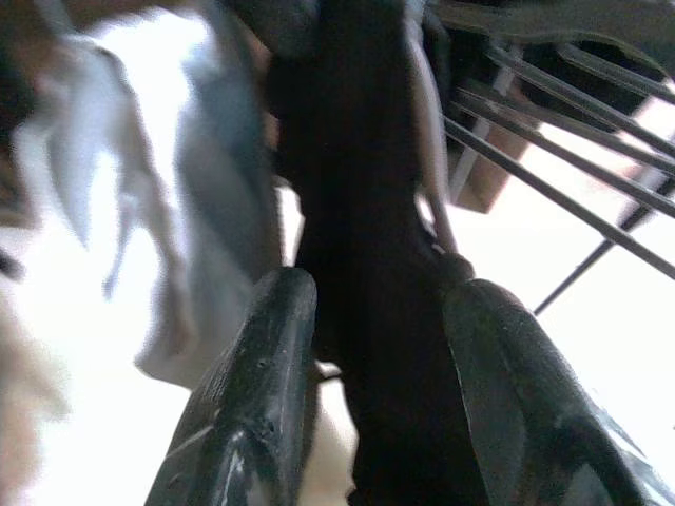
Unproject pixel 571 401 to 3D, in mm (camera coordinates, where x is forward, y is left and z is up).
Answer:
(58, -31, -20)

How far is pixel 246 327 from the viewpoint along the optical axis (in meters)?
0.072

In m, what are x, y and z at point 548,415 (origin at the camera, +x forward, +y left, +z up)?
(0.058, -0.028, -0.022)

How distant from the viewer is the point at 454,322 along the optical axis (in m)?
0.097

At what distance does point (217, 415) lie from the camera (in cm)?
5.6

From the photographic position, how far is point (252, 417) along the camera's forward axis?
0.186 ft

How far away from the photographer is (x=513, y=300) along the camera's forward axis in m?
0.082

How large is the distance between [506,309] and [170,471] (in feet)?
0.196

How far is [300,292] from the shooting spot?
8.1cm

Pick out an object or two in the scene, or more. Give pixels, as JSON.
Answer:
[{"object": "black garment", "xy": [364, 210]}]

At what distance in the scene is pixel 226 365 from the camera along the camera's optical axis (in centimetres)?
6.4

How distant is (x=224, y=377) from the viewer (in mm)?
62

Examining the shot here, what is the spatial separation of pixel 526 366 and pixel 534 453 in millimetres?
12

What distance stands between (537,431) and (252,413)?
0.039 metres
